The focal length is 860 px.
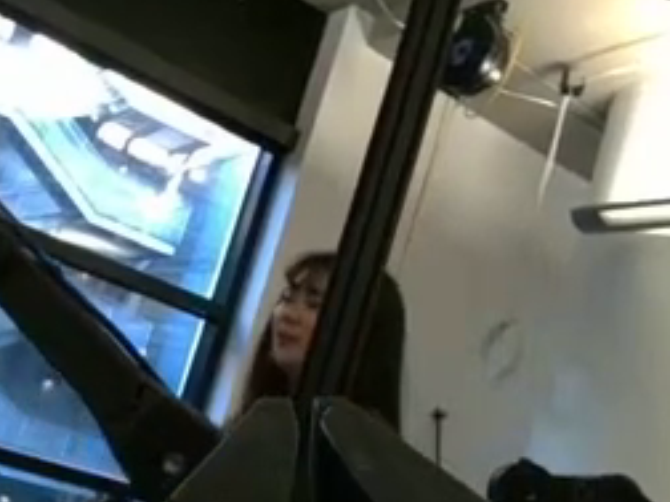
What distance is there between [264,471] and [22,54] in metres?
3.533

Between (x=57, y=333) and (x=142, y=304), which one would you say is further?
(x=142, y=304)

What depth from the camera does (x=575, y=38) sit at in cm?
359.8

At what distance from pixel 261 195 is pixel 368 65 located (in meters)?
0.713

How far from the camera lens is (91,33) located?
132.24 inches

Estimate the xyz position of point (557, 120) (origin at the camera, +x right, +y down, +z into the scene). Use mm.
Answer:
(936, -558, 3903)

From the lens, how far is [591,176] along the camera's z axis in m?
4.000

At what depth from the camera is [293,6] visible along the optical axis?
3794 mm

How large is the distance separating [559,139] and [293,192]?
121.4 cm

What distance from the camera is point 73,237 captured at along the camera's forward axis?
11.081ft

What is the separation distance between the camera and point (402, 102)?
764 mm

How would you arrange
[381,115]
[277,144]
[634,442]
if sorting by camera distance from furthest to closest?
[277,144]
[634,442]
[381,115]

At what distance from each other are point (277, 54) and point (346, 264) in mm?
3140

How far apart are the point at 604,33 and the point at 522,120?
496 millimetres

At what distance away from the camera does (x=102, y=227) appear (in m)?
3.435

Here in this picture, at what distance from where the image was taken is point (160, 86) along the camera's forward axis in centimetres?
349.1

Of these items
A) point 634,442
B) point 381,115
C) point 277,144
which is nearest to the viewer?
point 381,115

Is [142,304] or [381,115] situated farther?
[142,304]

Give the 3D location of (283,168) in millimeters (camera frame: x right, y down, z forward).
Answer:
(-236, -350, 3717)

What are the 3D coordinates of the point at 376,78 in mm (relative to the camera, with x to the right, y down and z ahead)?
(158, -734, 3762)

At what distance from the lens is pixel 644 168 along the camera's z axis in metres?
3.496

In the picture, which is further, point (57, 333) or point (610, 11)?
point (610, 11)

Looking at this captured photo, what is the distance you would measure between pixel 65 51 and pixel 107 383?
313.5 cm
